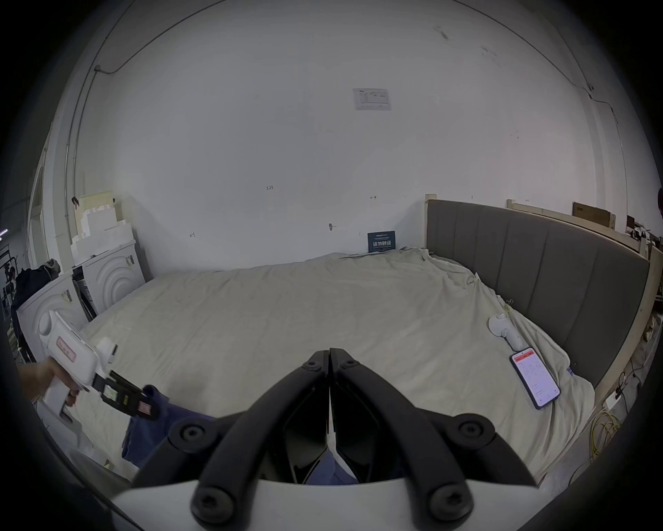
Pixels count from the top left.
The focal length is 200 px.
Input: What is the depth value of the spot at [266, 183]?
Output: ~42.5 inches
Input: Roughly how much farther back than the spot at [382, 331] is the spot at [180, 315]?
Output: ~5.4 inches
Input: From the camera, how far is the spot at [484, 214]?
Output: ~22.0 inches
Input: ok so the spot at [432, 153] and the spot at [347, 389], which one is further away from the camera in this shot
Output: the spot at [432, 153]
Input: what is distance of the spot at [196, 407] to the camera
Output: ~11.4 inches
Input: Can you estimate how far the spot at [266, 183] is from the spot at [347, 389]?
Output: ~47.9 inches
